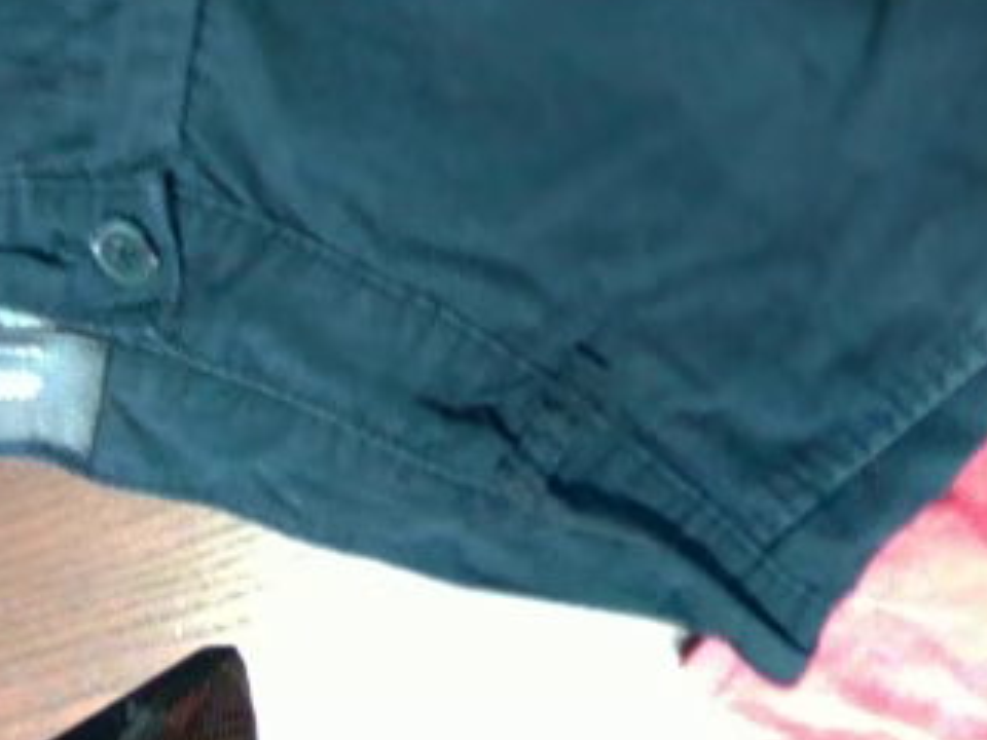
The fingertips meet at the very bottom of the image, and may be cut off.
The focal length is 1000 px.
(1) How far does the hand need to go straight ahead to be even with the navy cloth seen at (544, 143)? Use centimeters. Number only.
Solution: 17.5
(2) Does the end effector need a leftward or rightward shift to align with the navy cloth seen at (544, 143)?
Solution: left
